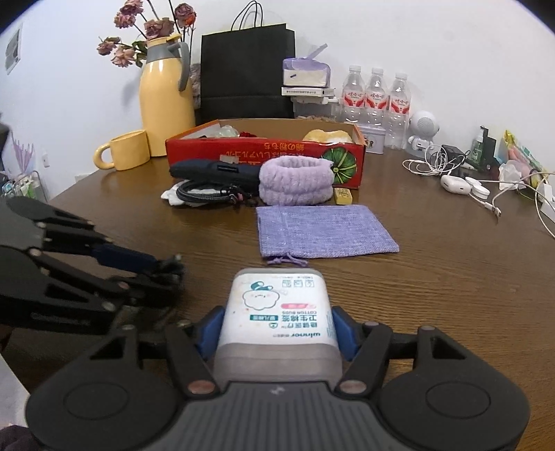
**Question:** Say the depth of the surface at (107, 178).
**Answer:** Depth: 47.3 centimeters.

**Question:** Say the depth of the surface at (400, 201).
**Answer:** Depth: 35.0 centimeters.

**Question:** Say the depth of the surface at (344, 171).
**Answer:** Depth: 35.2 centimeters.

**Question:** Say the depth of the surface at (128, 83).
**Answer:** Depth: 71.5 centimeters.

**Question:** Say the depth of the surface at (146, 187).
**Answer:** Depth: 40.2 centimeters.

